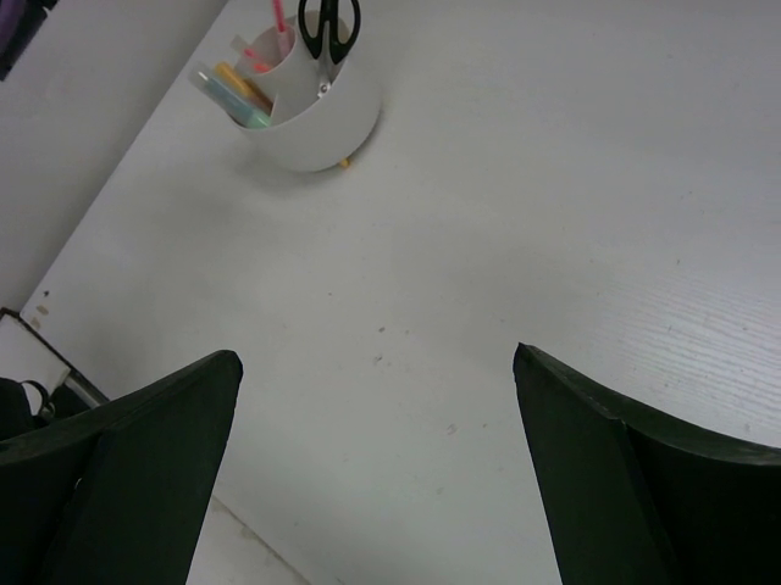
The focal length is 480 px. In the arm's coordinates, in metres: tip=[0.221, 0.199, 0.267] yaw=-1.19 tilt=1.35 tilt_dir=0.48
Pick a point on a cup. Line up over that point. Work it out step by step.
Cup: pixel (311, 116)
Spot straight below the gripper: (518, 457)
Offset right in the picture ≈ -0.133 m
Offset up in the picture ≈ 0.295 m
Picture right, in the arm's axes = (cos(yaw), sin(yaw)) = (cos(-1.19), sin(-1.19)) = (0.372, -0.928)
Picture up, in the arm's axes = (-sin(yaw), cos(yaw)) = (0.928, 0.372)
Move = offset right * picture right + offset up * picture up = -0.133 * (0.372, -0.928) + 0.295 * (0.928, 0.372) = (0.224, 0.233) m
Target = tip + move = (0.221, 0.199) + (0.224, 0.233) = (0.445, 0.432) m
Distance to move = sqrt(0.224^2 + 0.233^2) = 0.323 m
Already lined up (within 0.02 m)? 0.323 >= 0.02, so no
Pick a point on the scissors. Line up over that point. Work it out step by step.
Scissors: pixel (330, 24)
Spot straight below the gripper: (518, 457)
Offset right in the picture ≈ -0.099 m
Offset up in the picture ≈ 0.363 m
Picture right, in the arm's axes = (cos(yaw), sin(yaw)) = (cos(-1.19), sin(-1.19)) = (0.372, -0.928)
Picture up, in the arm's axes = (-sin(yaw), cos(yaw)) = (0.928, 0.372)
Move = offset right * picture right + offset up * picture up = -0.099 * (0.372, -0.928) + 0.363 * (0.928, 0.372) = (0.300, 0.227) m
Target = tip + move = (0.221, 0.199) + (0.300, 0.227) = (0.521, 0.426) m
Distance to move = sqrt(0.300^2 + 0.227^2) = 0.376 m
Already lined up (within 0.02 m)? 0.376 >= 0.02, so no
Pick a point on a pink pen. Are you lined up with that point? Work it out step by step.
Pink pen: pixel (278, 18)
Spot straight below the gripper: (518, 457)
Offset right in the picture ≈ -0.149 m
Offset up in the picture ≈ 0.385 m
Picture right, in the arm's axes = (cos(yaw), sin(yaw)) = (cos(-1.19), sin(-1.19)) = (0.372, -0.928)
Picture up, in the arm's axes = (-sin(yaw), cos(yaw)) = (0.928, 0.372)
Move = offset right * picture right + offset up * picture up = -0.149 * (0.372, -0.928) + 0.385 * (0.928, 0.372) = (0.302, 0.281) m
Target = tip + move = (0.221, 0.199) + (0.302, 0.281) = (0.523, 0.480) m
Distance to move = sqrt(0.302^2 + 0.281^2) = 0.413 m
Lined up (within 0.02 m)? 0.413 >= 0.02, so no
